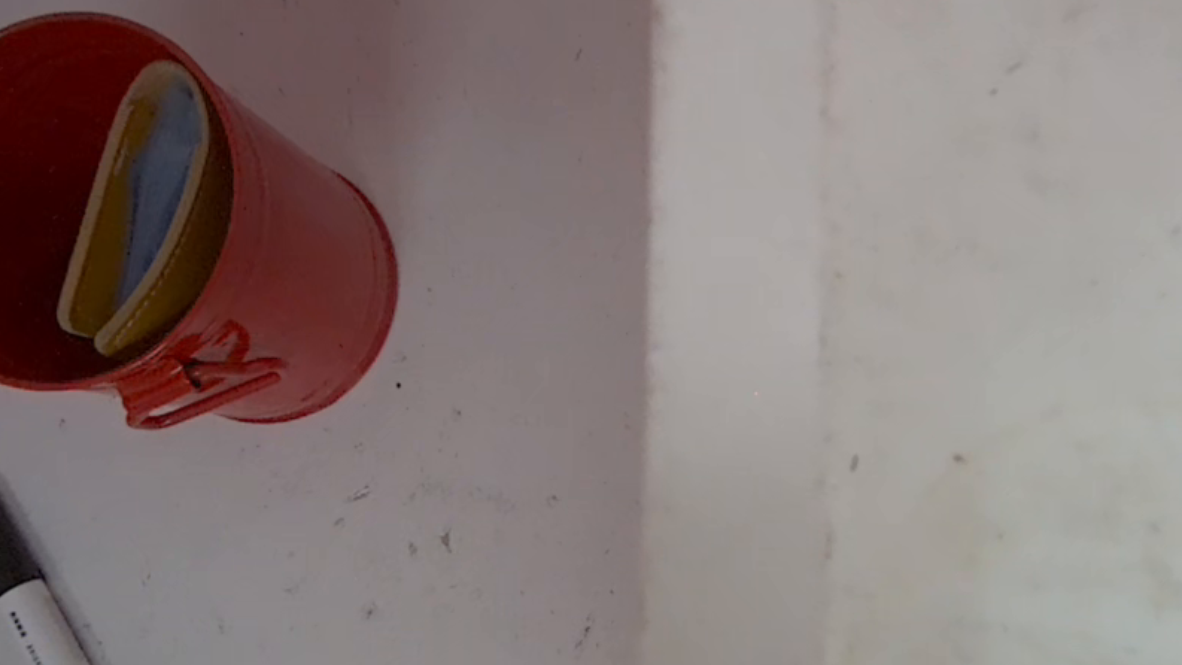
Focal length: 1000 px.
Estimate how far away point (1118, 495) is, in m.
0.119
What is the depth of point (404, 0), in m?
0.381
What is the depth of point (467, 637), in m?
0.349
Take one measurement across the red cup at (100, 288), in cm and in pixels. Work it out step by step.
Physical span ≈ 8.8 cm
Endpoints: (23, 386), (244, 108)
Span in pixels = √((244 − 23)² + (386 − 108)²) = 355 px
